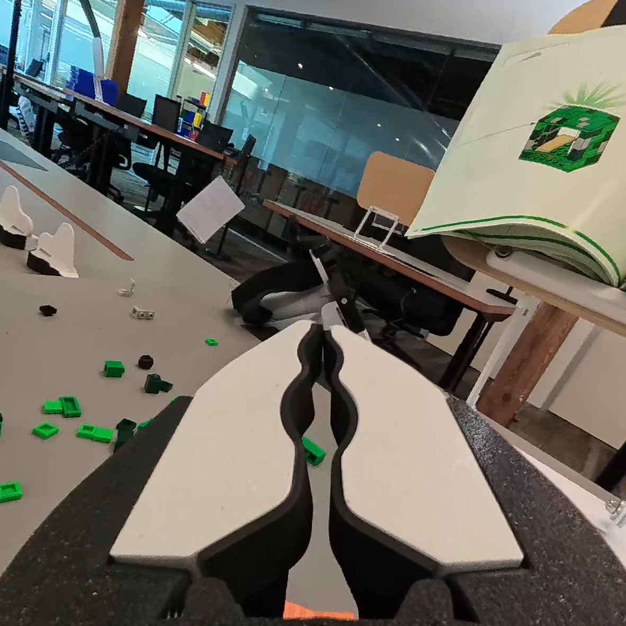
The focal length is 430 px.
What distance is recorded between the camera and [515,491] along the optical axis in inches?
2.75

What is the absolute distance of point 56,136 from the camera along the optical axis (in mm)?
4539

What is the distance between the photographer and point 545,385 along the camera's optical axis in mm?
3300

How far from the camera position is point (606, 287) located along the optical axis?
27.5 cm

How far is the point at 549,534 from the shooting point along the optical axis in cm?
6.2

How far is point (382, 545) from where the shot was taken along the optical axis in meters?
0.062

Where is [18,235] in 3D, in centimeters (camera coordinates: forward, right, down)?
(49.1, -32.4, -8.0)

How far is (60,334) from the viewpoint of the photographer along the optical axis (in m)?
0.302

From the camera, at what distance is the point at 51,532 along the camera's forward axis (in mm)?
64

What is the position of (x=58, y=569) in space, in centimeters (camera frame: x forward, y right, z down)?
(5.8, -3.7, 3.7)

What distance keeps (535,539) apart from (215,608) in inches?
1.92

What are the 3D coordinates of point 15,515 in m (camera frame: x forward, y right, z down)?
(0.163, -0.118, 0.082)

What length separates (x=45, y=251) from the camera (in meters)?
0.471
